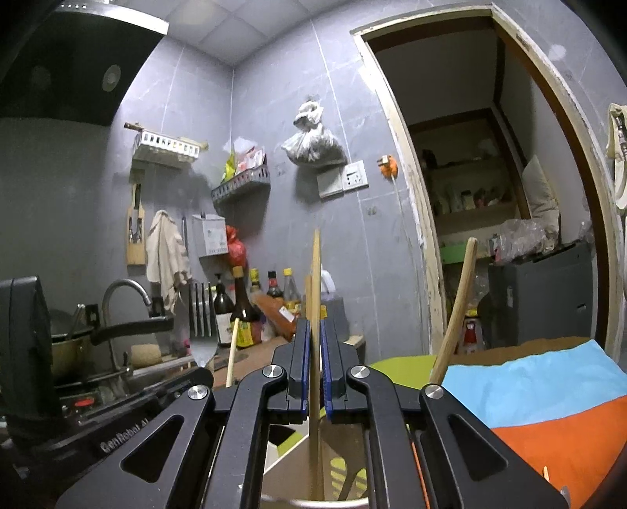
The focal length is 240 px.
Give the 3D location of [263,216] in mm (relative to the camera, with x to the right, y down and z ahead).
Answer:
(-191, -179, 937)

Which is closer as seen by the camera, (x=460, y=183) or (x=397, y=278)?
(x=397, y=278)

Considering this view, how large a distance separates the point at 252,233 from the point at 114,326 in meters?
0.71

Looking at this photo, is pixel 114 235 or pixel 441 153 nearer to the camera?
pixel 114 235

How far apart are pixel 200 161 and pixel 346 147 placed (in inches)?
24.73

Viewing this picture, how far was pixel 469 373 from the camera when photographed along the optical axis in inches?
11.44

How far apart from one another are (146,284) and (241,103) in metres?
1.00

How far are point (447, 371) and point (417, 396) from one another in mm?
348

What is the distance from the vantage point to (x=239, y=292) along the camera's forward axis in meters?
0.74

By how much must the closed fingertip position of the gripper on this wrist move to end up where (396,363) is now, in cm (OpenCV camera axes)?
(17.1, 16.9, 30.5)

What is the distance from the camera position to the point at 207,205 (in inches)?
36.53

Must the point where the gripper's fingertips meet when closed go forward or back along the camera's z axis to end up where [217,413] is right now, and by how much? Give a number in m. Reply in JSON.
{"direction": "back", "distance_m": 0.070}

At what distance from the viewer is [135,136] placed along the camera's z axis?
2.088 feet

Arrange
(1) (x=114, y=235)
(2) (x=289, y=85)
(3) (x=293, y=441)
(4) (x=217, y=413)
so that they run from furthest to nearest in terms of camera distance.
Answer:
(2) (x=289, y=85)
(1) (x=114, y=235)
(3) (x=293, y=441)
(4) (x=217, y=413)

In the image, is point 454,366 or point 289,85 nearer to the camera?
point 454,366

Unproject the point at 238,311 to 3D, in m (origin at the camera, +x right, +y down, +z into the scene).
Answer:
(-0.231, 0.159, 0.731)

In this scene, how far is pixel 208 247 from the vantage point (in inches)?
32.75

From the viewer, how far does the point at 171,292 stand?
69.6 centimetres

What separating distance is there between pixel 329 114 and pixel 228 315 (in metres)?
0.80

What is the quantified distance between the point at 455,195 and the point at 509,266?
1034 mm

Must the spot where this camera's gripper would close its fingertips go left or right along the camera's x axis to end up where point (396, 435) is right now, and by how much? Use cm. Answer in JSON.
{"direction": "right", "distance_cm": 2.1}

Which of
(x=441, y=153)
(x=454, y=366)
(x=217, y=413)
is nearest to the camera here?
(x=217, y=413)

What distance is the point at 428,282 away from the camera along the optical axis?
2.059 ft

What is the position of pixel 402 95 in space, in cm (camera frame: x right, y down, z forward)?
(70.4, -128.7, 144.0)

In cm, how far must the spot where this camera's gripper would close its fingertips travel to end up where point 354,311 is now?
63.9

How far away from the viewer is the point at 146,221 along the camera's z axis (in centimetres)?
68.5

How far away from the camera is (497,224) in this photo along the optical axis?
1.46 meters
